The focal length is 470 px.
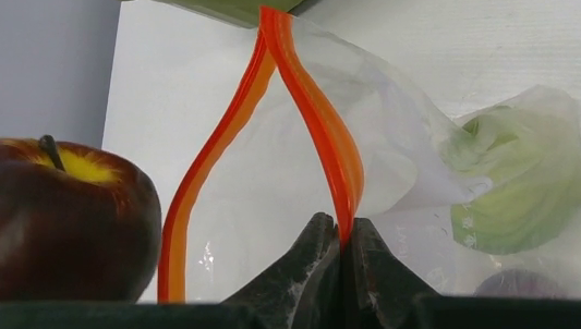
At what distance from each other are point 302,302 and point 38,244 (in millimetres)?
96

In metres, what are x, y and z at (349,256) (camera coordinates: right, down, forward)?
(0.015, 0.023, 0.116)

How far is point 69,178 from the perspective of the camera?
0.157m

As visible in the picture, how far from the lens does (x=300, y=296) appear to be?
82mm

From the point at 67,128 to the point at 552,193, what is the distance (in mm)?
640

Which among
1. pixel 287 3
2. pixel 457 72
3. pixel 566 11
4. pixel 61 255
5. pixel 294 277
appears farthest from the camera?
pixel 287 3

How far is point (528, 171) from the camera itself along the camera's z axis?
29.2 centimetres

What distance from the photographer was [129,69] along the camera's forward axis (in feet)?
2.239

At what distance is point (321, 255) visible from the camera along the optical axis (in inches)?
4.38

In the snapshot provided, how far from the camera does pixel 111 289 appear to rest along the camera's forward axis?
157mm

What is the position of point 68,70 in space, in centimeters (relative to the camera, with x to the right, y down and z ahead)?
(-30.7, -13.2, 69.8)

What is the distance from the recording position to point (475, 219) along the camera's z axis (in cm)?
29.6

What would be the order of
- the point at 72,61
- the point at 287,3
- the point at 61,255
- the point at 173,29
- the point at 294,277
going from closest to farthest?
the point at 294,277, the point at 61,255, the point at 287,3, the point at 173,29, the point at 72,61

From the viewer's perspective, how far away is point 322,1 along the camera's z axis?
470 mm

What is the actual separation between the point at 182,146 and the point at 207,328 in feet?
1.864

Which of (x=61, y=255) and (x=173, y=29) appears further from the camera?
(x=173, y=29)

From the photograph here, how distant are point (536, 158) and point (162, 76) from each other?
0.481 m

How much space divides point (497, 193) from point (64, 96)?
0.614 m

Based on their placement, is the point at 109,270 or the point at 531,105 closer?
the point at 109,270

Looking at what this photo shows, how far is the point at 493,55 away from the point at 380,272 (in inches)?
12.37

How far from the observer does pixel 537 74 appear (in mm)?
329

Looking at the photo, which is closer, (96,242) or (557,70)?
(96,242)

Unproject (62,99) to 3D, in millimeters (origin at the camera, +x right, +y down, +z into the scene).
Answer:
(-313, -90, 695)
